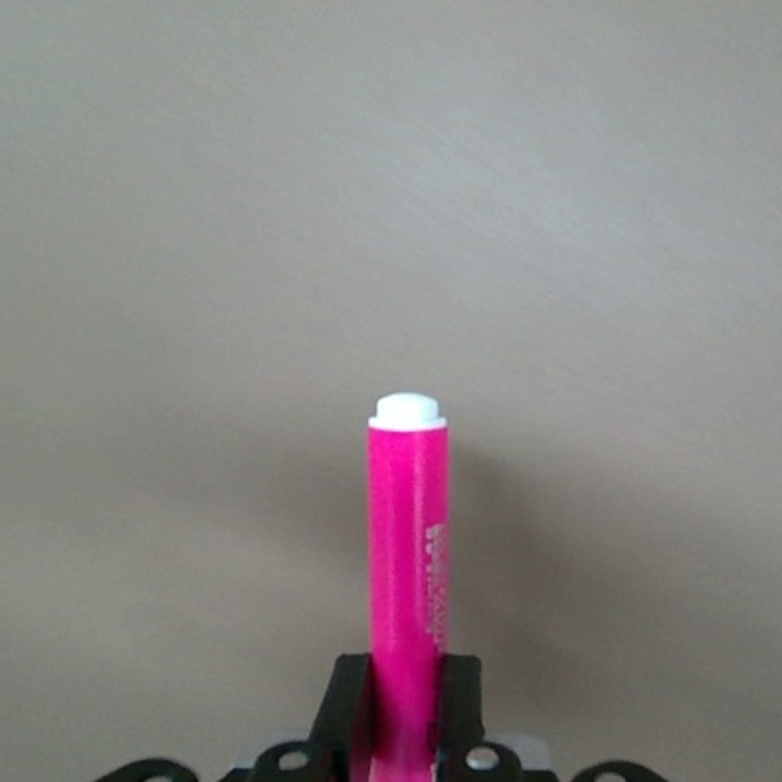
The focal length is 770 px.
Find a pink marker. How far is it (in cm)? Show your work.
Pixel: (404, 545)
Opposite edges: (371, 636), (446, 636)
Size in pixels = 446 - 371 = 75 px
Actual size: about 1.5 cm
Distance from the camera = focal length * actual size / size in pixels = 770 * 1.5 / 75 = 15.4 cm
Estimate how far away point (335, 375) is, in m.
0.250
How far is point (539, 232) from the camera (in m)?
0.240
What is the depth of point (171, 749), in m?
0.269
